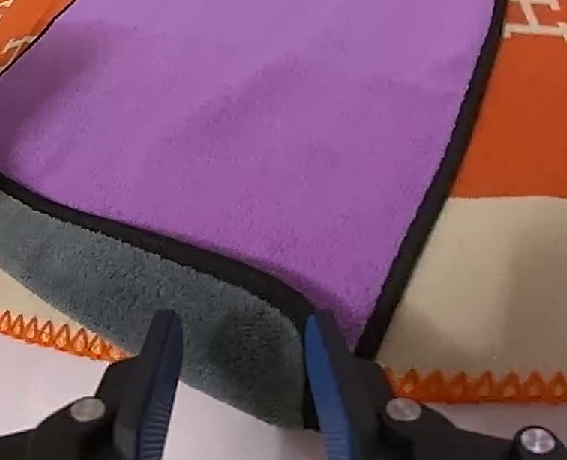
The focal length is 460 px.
Let me know the depth of the spot at pixel (140, 61).
9.4 in

For the log: distance between the spot at pixel (157, 332) and the spot at pixel (149, 176)?
4.3 in

If I'm looking through this camera, how far away is the spot at pixel (538, 144)?
6.9 in

